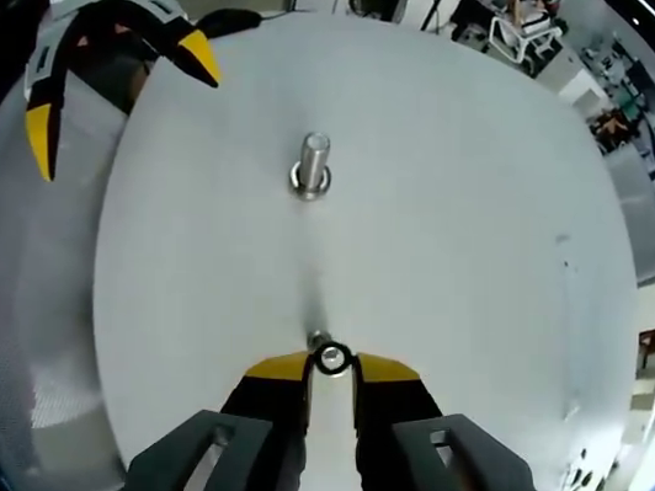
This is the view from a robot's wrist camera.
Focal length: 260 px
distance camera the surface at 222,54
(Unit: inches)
10.4 inches.
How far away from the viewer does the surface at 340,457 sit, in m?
0.170 meters.
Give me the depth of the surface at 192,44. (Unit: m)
0.121 meters.
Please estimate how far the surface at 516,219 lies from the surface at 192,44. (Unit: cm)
37.6 centimeters.
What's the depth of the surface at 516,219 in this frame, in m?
0.266 meters.
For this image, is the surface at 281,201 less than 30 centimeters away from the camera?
Yes.
